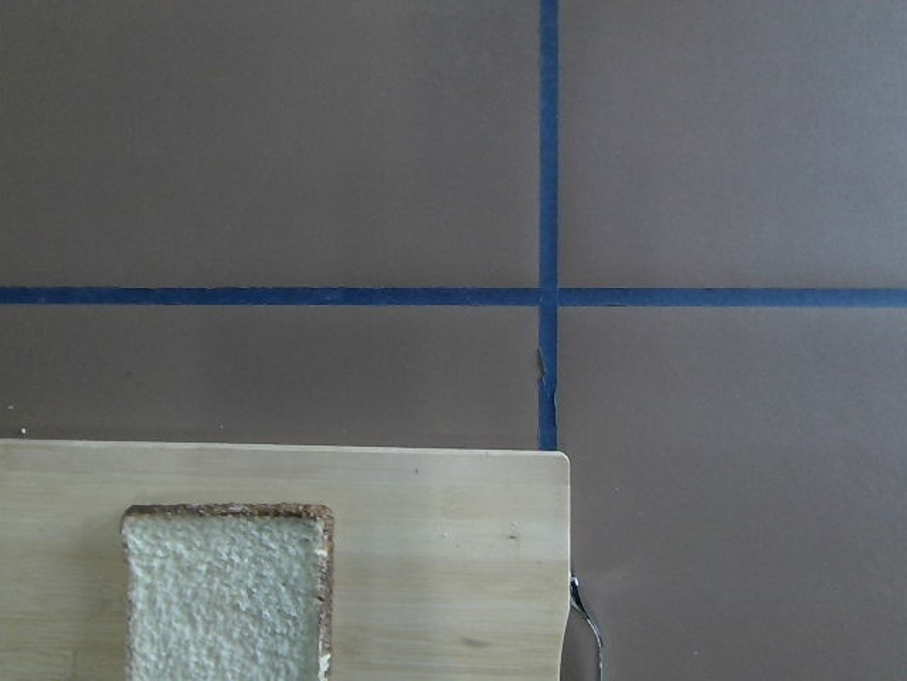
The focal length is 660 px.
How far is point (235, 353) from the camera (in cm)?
37.3
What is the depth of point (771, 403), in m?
0.360
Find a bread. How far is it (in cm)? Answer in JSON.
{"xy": [228, 578], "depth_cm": 35.2}
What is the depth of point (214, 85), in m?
0.379
